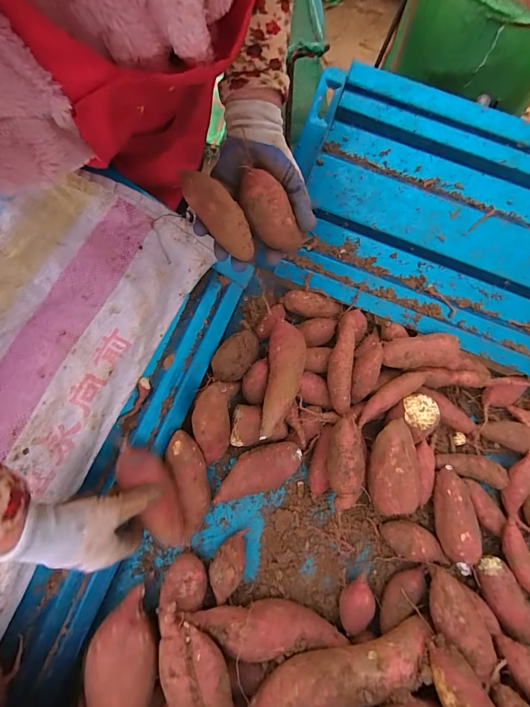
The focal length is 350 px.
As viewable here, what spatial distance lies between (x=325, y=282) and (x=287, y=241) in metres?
0.15

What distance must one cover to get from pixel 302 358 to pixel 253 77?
1.068ft

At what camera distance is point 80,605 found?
44.8 cm

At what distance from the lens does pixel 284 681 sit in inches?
15.68

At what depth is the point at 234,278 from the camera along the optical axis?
530mm

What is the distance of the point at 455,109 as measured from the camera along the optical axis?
472 mm

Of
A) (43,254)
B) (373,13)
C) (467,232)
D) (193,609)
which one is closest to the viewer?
(43,254)

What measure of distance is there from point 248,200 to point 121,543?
39.8 cm

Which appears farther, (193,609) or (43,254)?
(193,609)

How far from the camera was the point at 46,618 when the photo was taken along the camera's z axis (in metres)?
0.44

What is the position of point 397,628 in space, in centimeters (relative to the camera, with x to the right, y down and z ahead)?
(16.1, 33.3, 42.5)

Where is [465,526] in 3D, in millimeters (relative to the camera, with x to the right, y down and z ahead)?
(259, 223, 452)

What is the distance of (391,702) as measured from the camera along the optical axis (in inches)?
14.56

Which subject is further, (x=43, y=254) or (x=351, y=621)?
(x=351, y=621)

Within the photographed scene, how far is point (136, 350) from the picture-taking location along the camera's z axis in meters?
0.47

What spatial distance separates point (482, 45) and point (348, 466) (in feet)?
2.69

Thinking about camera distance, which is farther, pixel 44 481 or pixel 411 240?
pixel 411 240

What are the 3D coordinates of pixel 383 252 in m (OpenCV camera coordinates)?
(0.183, -0.156, 0.541)

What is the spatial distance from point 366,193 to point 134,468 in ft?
1.63

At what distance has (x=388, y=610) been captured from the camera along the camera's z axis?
1.499ft

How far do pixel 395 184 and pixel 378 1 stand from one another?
69.60 inches

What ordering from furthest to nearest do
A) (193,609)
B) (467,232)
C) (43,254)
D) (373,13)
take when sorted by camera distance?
(373,13)
(467,232)
(193,609)
(43,254)

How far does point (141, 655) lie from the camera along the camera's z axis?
0.41 m
